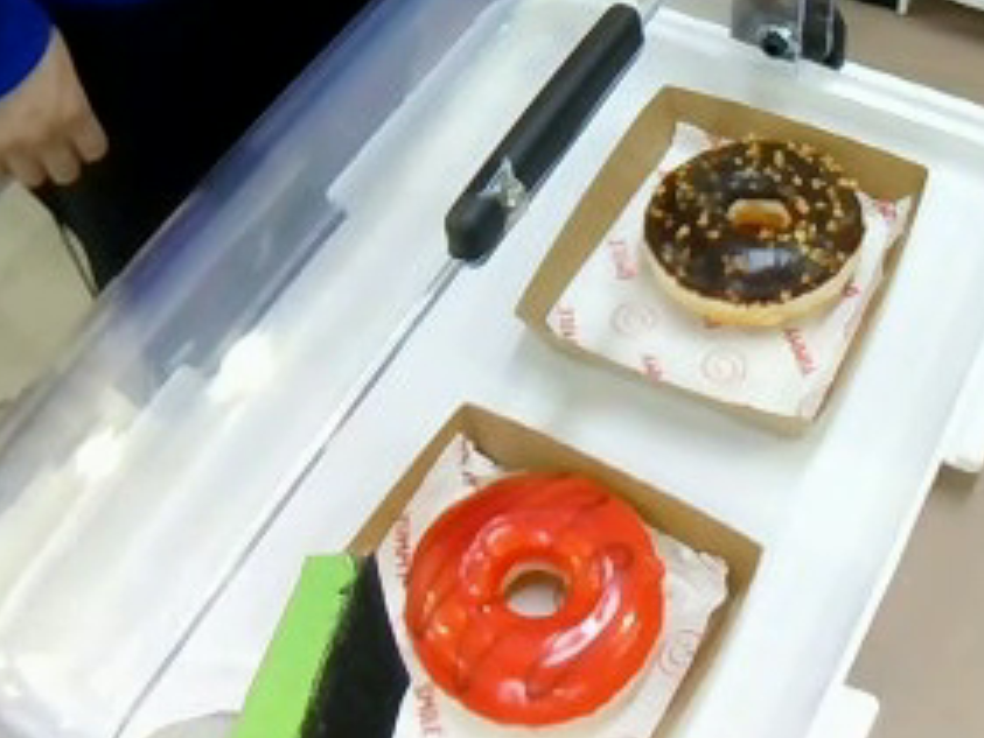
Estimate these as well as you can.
A caption banner slides in from one edge of the photo. From which edge, bottom or top, must it come to cover the red donut seen at <523, 669> before the chocolate donut seen at <758, 218>? Answer: bottom
From the camera's viewpoint, would 'go left of the chocolate donut seen at <758, 218>' be a good hint for finding the red donut seen at <523, 669>? Answer: yes
If the photo is revealed on screen with a downward wipe, which of the chocolate donut seen at <758, 218> or the red donut seen at <523, 669> shows up first? Answer: the chocolate donut
If something were placed exactly halfway between the red donut seen at <523, 669> and the chocolate donut seen at <758, 218>, would it appear to the left of the red donut seen at <523, 669>? Answer: no
